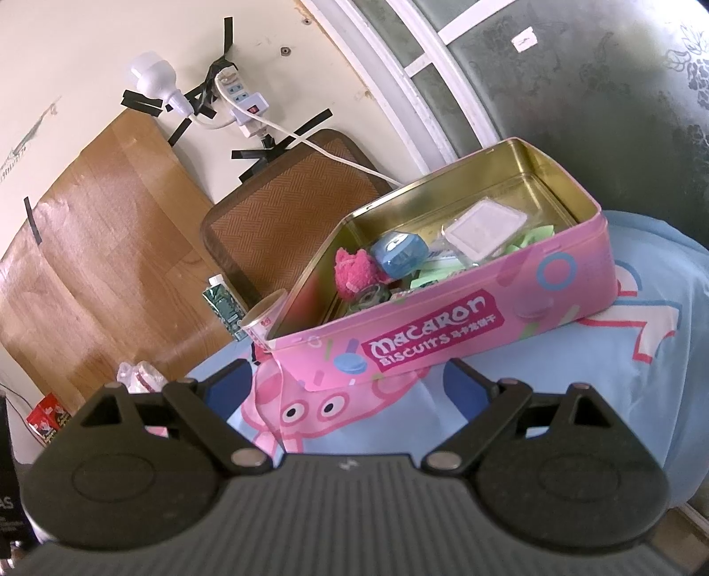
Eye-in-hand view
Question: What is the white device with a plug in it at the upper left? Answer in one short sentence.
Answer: It is a power strip.

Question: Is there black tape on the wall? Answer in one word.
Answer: Yes

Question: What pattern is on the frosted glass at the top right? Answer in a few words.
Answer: A floral pattern

Question: Find the distance between the blue round case located at [399, 255] and the camera.
Answer: 13.2 inches

